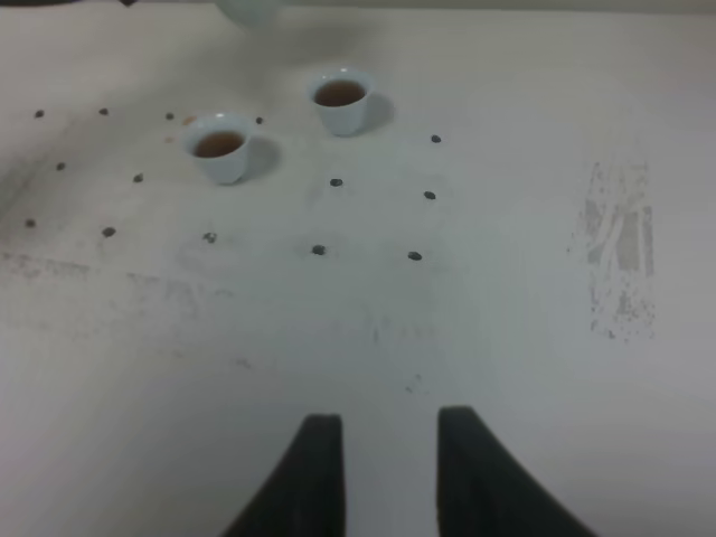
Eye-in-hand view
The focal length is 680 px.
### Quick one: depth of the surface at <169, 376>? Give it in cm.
44.6 centimeters

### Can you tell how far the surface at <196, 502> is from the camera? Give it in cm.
38.9 centimeters

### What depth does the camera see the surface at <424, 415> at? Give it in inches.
16.2 inches

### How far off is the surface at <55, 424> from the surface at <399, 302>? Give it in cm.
23.3 centimeters

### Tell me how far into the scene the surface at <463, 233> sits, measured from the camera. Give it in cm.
50.6 centimeters

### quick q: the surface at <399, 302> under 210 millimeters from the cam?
no

